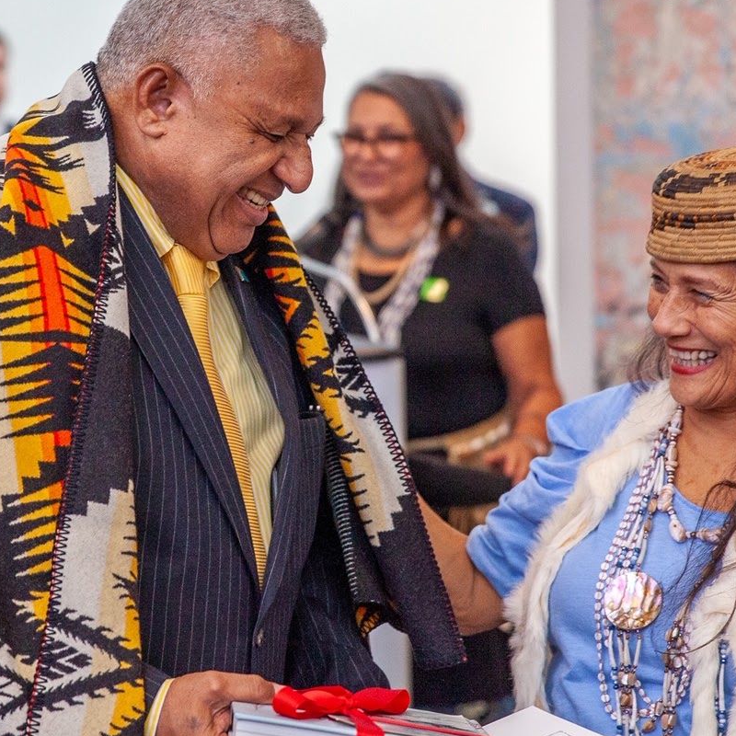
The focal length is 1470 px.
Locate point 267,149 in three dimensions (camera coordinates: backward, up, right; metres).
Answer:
(-1.80, 0.27, -0.12)

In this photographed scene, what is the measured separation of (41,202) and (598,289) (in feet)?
9.01

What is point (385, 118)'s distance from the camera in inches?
166

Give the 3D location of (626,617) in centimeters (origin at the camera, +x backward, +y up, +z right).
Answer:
(-194, -33, 34)

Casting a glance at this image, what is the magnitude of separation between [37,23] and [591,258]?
427 cm

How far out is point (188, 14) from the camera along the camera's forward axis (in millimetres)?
1759

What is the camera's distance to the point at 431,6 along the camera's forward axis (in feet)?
22.1

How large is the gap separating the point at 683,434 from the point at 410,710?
61 centimetres

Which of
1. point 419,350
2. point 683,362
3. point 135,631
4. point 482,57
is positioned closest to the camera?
point 135,631

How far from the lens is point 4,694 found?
5.29 ft

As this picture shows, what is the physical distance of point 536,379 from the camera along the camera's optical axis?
153 inches

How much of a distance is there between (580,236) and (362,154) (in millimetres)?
678

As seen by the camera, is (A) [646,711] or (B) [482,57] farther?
(B) [482,57]

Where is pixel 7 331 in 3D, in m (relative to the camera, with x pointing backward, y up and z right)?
(-1.66, 0.04, -0.40)

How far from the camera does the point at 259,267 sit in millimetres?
2061

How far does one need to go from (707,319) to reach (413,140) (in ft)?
7.83

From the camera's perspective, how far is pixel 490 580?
222 cm

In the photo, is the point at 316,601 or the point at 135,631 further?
the point at 316,601

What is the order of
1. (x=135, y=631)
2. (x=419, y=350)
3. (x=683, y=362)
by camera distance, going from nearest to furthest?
1. (x=135, y=631)
2. (x=683, y=362)
3. (x=419, y=350)

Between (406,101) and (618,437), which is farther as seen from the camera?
(406,101)

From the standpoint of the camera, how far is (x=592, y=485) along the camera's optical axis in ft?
6.75

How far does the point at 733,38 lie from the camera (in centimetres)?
403

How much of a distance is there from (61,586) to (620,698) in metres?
0.77
